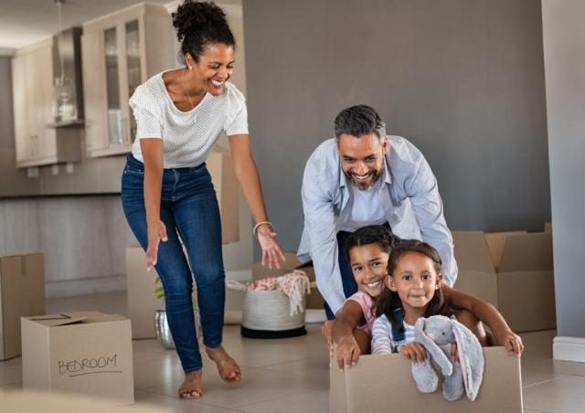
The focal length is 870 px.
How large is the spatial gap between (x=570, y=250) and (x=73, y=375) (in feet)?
5.87

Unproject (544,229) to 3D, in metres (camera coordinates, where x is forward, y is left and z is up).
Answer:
(4.09, -1.19, -0.11)

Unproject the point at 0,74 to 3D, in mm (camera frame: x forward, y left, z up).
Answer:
(9086, 3057, 1382)

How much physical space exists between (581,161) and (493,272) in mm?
803

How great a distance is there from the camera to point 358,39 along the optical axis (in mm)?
4715

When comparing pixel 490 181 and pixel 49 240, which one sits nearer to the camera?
pixel 490 181

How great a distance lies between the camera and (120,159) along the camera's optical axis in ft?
25.6

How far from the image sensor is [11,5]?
711 cm

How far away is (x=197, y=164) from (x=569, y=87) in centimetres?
138

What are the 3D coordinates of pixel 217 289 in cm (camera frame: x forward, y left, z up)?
(277, 24, -26)

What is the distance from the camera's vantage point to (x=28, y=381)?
8.92ft

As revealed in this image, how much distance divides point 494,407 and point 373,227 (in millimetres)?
673

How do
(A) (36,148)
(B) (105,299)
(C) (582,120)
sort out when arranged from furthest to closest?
(A) (36,148)
(B) (105,299)
(C) (582,120)

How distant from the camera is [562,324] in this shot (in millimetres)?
3197

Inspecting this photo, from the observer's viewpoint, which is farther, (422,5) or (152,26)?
(152,26)

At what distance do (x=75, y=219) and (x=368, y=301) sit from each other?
15.0 ft

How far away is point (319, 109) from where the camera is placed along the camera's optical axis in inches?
196

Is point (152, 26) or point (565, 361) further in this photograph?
point (152, 26)

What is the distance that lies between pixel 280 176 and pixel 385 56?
3.60 feet

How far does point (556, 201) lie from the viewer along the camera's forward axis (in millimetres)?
3172

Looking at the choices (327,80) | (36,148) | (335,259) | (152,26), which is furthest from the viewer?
(36,148)

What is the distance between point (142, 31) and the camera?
23.4ft

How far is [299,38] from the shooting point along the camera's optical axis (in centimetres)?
510
